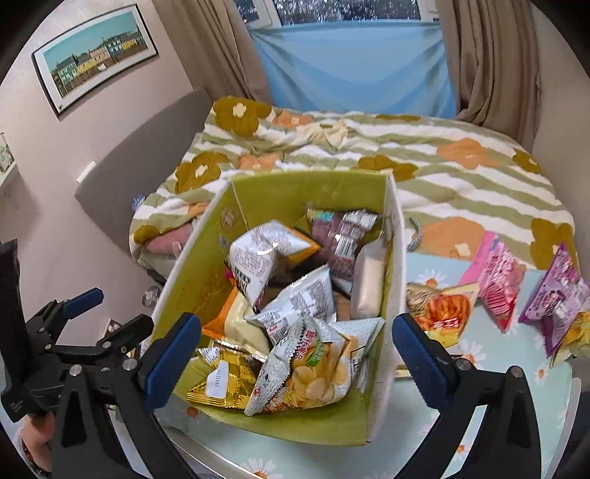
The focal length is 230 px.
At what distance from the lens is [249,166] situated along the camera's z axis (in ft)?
3.133

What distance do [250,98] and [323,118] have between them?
51.8cm

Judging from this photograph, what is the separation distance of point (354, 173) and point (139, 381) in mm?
308

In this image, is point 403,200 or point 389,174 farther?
point 403,200

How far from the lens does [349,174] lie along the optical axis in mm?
291

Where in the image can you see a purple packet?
[557,302]

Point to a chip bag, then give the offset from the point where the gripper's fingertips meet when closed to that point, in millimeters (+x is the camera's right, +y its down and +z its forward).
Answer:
[317,372], offset (16, 55, 21)

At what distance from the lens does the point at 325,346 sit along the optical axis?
0.161m

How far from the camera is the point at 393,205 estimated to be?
0.243 metres

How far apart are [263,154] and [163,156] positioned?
1.866 feet

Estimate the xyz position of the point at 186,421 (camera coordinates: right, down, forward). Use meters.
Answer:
(-0.139, 0.218, 0.199)

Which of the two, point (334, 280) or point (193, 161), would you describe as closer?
point (334, 280)

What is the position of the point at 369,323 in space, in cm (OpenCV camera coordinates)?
(6.7, 6.6, 18.9)

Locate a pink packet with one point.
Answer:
(494, 284)

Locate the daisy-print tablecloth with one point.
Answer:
[435,413]

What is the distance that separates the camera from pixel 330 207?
0.331 meters

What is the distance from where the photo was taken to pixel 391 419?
19.6cm

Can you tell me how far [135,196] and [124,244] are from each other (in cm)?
25.1

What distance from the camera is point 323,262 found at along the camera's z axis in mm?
278

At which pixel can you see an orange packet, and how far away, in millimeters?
[439,310], 197 millimeters

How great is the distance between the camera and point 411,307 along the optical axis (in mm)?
215

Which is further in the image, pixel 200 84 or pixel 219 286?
pixel 200 84
